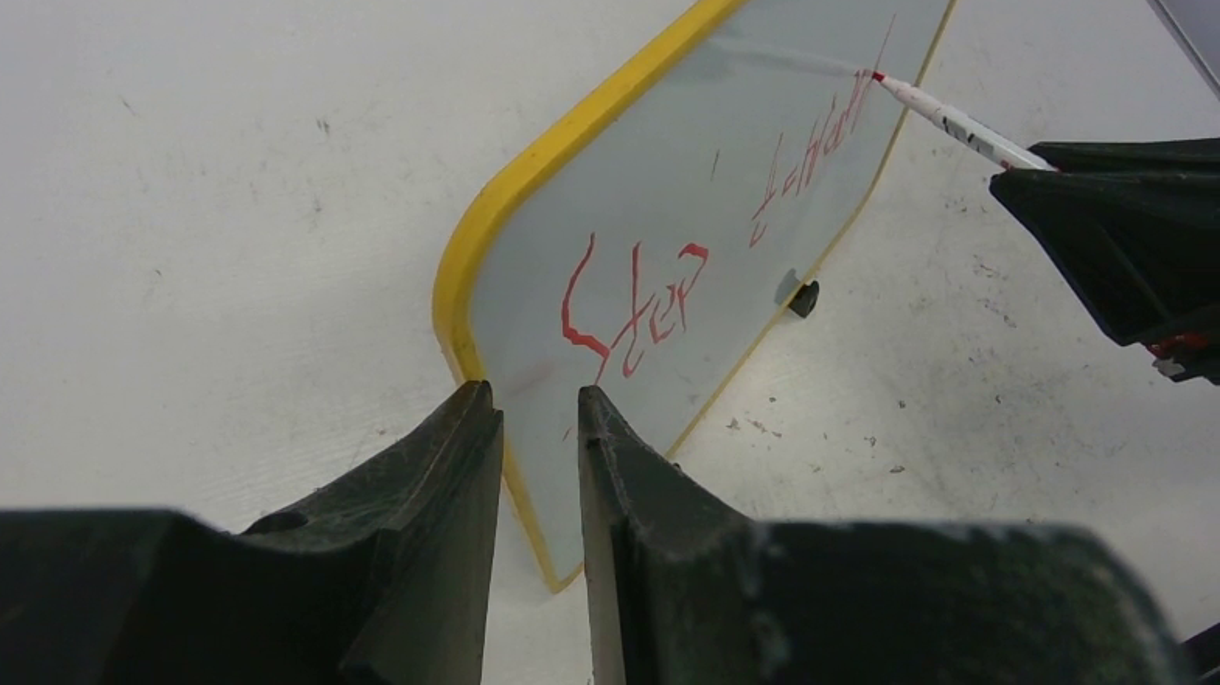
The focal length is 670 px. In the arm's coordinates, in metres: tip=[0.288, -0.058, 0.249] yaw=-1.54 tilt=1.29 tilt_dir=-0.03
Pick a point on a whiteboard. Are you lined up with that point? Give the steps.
Whiteboard: at (641, 241)
Spot straight below the gripper: (459, 516)
Offset right in the image ≈ 0.031 m
Offset up in the image ≈ 0.050 m
Image right, in the arm's axes = (cos(yaw), sin(yaw)) = (cos(-1.54), sin(-1.54)) = (0.031, -1.000)
Image up, in the arm's axes = (-sin(yaw), cos(yaw)) = (1.000, 0.031)
Move = offset right × image right + offset up × image up = 0.031 × (0.031, -1.000) + 0.050 × (1.000, 0.031) = (0.051, -0.029) m
New position = tip + move = (0.288, -0.058) + (0.051, -0.029) = (0.339, -0.087) m
Length of the move = √(0.051² + (-0.029)²) = 0.059 m
Lined up (within 0.02 m)? 0.059 ≥ 0.02, so no
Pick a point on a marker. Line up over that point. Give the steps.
Marker: at (942, 114)
Spot straight below the gripper: (459, 516)
Offset right in the image ≈ 0.185 m
Offset up in the image ≈ 0.153 m
Image right, in the arm's axes = (cos(yaw), sin(yaw)) = (cos(-1.54), sin(-1.54)) = (0.031, -1.000)
Image up, in the arm's axes = (-sin(yaw), cos(yaw)) = (1.000, 0.031)
Move = offset right × image right + offset up × image up = 0.185 × (0.031, -1.000) + 0.153 × (1.000, 0.031) = (0.159, -0.180) m
New position = tip + move = (0.288, -0.058) + (0.159, -0.180) = (0.447, -0.238) m
Length of the move = √(0.159² + (-0.180)²) = 0.240 m
Lined up before the move (within 0.02 m)? 0.240 ≥ 0.02, so no
